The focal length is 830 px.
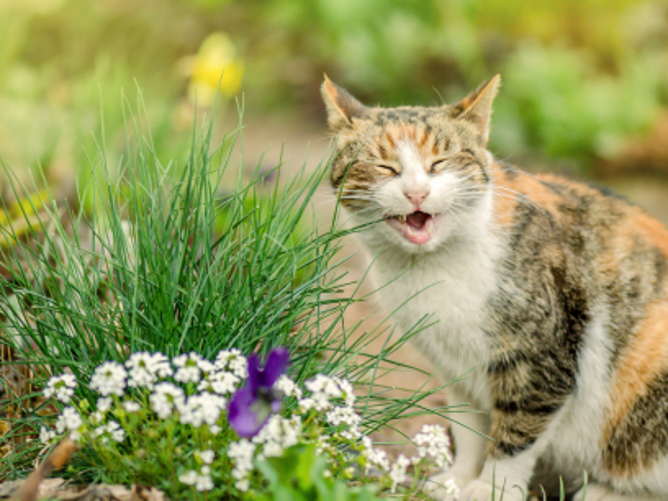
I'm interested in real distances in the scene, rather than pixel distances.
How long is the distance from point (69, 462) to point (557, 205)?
5.82 feet

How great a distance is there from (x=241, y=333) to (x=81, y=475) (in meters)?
0.54

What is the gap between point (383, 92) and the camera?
26.6 feet

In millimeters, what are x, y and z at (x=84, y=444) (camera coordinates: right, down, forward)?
(-608, 473, 2061)

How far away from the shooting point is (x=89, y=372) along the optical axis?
226 centimetres

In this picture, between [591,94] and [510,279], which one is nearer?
[510,279]

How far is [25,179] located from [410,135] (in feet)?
9.41

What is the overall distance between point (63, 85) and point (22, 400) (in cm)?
454

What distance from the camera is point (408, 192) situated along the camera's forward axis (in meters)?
2.48

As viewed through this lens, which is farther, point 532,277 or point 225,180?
point 225,180

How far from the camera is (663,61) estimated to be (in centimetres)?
830

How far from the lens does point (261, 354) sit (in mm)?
2323

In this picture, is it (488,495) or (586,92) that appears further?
(586,92)

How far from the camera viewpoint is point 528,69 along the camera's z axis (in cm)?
762

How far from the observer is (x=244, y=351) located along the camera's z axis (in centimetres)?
227

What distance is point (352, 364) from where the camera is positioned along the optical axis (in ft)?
7.93

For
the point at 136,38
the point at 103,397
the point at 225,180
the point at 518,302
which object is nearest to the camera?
the point at 103,397

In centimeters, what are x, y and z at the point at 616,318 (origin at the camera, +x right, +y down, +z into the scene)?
(95, 23, 277)

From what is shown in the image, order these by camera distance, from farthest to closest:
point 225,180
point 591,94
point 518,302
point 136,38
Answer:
point 136,38 > point 591,94 > point 225,180 > point 518,302

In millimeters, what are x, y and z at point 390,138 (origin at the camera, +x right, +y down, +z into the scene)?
(179, -354, 2612)

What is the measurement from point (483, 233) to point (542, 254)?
227 mm

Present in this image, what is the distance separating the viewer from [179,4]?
33.4 ft

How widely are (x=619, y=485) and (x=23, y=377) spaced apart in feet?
6.51
